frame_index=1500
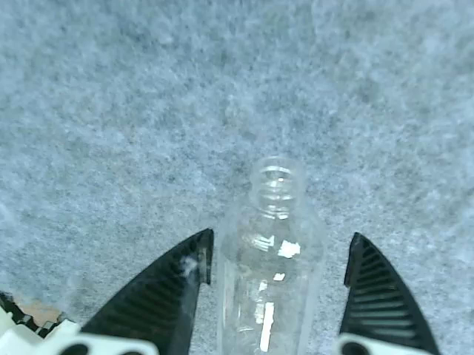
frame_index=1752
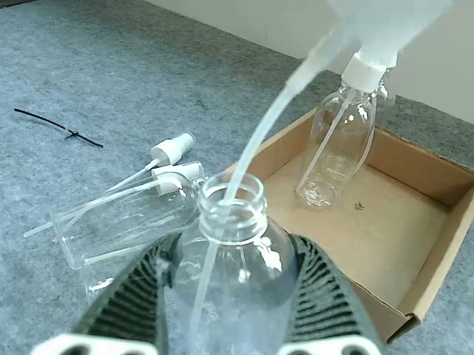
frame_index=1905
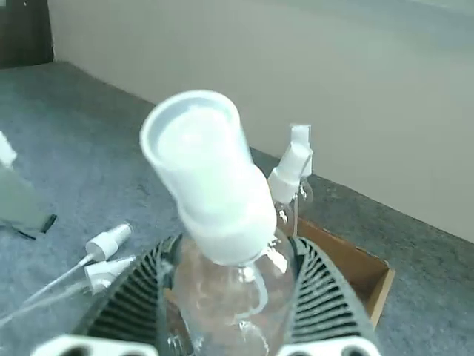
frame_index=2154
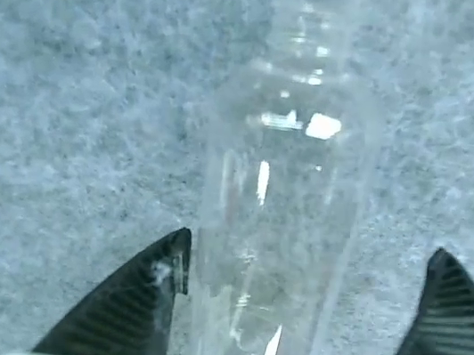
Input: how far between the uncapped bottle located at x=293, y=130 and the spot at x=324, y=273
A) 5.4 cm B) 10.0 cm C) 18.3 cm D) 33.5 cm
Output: A) 5.4 cm
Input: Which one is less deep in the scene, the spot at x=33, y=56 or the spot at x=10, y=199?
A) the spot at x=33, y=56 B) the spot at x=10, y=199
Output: A) the spot at x=33, y=56
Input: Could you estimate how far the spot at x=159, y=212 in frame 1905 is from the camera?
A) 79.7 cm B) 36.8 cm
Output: B) 36.8 cm
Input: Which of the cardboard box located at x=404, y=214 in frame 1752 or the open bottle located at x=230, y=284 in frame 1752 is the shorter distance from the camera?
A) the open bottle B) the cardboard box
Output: A) the open bottle
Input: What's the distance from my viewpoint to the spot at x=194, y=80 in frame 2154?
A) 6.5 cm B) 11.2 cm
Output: B) 11.2 cm
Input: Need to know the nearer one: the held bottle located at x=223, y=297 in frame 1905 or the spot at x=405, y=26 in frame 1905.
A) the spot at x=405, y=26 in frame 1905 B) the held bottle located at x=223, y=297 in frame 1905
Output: B) the held bottle located at x=223, y=297 in frame 1905
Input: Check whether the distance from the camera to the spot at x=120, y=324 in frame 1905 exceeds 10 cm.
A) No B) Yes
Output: A) No
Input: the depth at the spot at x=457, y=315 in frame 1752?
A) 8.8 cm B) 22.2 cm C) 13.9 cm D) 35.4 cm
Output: B) 22.2 cm
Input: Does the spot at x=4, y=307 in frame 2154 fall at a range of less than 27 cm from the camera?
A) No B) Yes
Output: B) Yes
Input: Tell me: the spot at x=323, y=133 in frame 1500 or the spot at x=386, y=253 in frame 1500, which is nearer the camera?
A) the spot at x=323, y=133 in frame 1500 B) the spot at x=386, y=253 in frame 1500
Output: A) the spot at x=323, y=133 in frame 1500
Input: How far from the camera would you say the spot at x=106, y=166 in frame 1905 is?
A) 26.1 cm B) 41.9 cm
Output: B) 41.9 cm
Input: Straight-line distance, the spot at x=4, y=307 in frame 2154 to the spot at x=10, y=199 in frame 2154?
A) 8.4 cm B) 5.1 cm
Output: B) 5.1 cm
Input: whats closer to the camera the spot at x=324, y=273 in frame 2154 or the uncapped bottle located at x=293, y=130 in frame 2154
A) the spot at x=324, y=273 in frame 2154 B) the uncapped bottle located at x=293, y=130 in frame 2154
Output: B) the uncapped bottle located at x=293, y=130 in frame 2154
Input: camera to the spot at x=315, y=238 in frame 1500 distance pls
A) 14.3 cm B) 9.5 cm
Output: A) 14.3 cm
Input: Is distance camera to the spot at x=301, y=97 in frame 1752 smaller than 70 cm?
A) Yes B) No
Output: A) Yes
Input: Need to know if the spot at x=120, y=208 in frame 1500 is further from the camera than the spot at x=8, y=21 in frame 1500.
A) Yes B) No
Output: A) Yes
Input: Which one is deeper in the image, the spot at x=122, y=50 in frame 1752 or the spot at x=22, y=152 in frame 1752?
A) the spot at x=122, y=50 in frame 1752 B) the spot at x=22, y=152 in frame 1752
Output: A) the spot at x=122, y=50 in frame 1752
